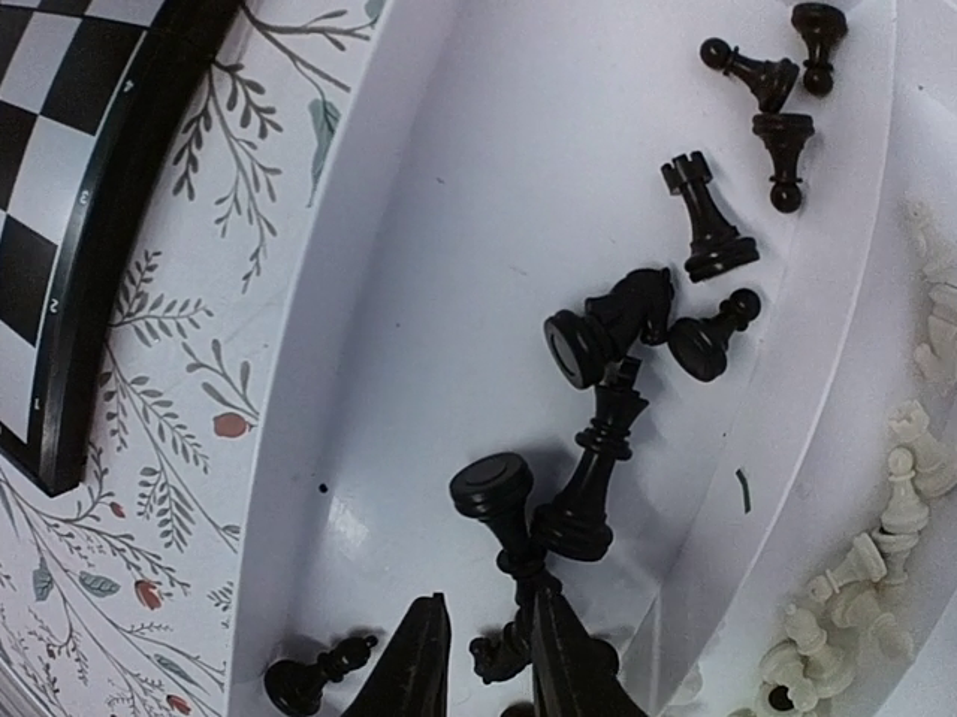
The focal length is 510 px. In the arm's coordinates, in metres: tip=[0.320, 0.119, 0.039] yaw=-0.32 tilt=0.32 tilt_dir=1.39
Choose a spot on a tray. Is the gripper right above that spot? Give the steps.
Tray: pixel (449, 224)
Where the gripper would land: (491, 559)
Gap right in the picture ≈ -0.007 m
Gap up in the picture ≈ 0.080 m
Picture right, in the arm's axes = (cos(yaw), sin(yaw)) = (cos(-0.32), sin(-0.32)) = (0.949, -0.315)
Picture up, in the arm's axes = (-sin(yaw), cos(yaw)) = (0.315, 0.949)
Move = gap right × picture right + gap up × picture up = -0.007 × (0.949, -0.315) + 0.080 × (0.315, 0.949) = (0.019, 0.078) m
Goal = tip + move = (0.320, 0.119) + (0.019, 0.078) = (0.339, 0.197) m
Length of the move = √(0.019² + 0.078²) = 0.080 m
Lined up (within 0.02 m)? 0.080 ≥ 0.02, so no
